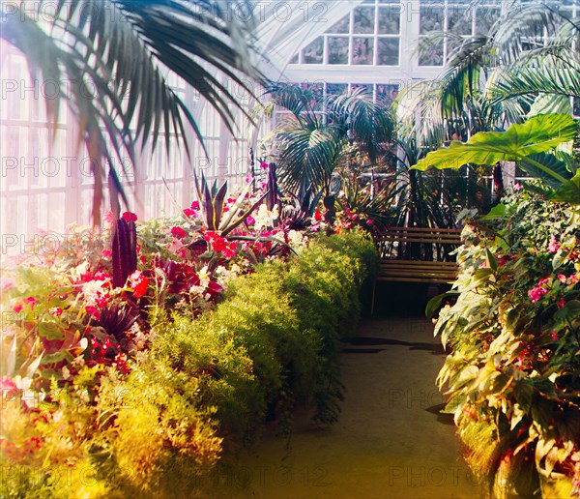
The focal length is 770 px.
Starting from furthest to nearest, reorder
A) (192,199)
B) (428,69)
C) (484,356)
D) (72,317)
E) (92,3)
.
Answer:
(428,69)
(192,199)
(484,356)
(72,317)
(92,3)

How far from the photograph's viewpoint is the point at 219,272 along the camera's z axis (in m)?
4.41

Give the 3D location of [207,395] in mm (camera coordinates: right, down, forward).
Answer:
(-251, 442, 2354)

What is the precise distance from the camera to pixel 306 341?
3.60 metres

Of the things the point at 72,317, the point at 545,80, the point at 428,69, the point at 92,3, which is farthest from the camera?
the point at 428,69

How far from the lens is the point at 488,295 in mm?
3986

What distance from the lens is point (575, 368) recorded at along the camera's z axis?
3.16m

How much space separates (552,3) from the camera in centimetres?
692

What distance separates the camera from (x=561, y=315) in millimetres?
3145

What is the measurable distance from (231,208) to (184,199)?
2.34 meters

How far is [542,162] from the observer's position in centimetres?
486

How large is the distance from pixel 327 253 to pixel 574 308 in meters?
2.53

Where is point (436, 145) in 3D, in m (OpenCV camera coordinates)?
(1.62, -1.15, 8.55)

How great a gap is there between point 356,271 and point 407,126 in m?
3.47

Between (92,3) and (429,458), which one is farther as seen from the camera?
(429,458)

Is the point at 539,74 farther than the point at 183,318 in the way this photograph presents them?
Yes

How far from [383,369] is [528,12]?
3176mm

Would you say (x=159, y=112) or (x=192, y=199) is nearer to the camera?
(x=159, y=112)

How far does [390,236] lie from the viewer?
847 centimetres

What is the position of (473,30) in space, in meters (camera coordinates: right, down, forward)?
(2.38, -2.85, 10.07)

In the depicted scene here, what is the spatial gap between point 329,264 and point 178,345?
2.84m

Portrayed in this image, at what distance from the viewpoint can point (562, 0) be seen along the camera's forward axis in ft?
27.5

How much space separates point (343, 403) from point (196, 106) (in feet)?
13.5
